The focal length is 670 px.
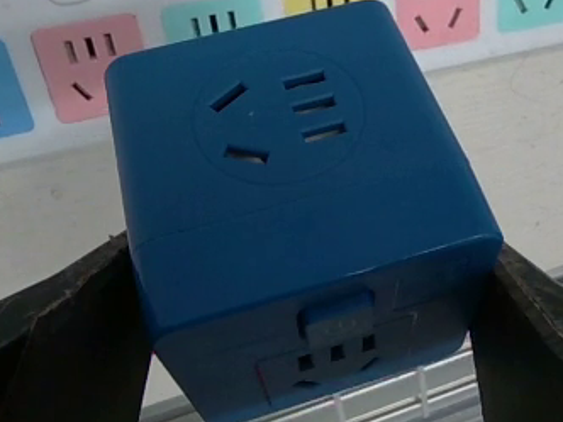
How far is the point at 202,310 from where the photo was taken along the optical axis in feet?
0.34

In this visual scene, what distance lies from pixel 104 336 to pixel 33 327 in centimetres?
1.8

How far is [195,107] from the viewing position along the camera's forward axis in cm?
12.1

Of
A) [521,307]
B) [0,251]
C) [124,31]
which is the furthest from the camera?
[0,251]

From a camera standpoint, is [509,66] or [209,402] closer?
[209,402]

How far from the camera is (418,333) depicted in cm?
12.6

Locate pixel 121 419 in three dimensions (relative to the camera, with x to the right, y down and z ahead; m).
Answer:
(-0.027, 0.036, 0.119)

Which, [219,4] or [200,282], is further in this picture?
[219,4]

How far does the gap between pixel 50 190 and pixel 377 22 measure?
0.19m

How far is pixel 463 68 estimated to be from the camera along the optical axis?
0.963ft

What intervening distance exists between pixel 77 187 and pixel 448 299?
0.20 meters

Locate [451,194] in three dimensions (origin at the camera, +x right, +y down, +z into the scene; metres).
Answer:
(0.028, -0.003, 0.107)

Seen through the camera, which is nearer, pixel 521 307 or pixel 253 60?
pixel 521 307

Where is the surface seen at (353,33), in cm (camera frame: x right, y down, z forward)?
(1.4, -3.4, 12.6)

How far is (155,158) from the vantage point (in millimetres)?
117

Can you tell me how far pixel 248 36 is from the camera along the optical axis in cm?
12.8

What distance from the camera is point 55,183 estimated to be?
281 mm

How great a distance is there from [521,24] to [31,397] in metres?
0.23

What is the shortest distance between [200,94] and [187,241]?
2.9cm

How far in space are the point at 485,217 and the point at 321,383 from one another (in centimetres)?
5.0

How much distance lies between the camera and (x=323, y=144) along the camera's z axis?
4.48 inches

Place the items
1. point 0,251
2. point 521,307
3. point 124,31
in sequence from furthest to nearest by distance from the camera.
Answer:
point 0,251, point 124,31, point 521,307

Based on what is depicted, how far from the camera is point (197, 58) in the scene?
12.6 centimetres
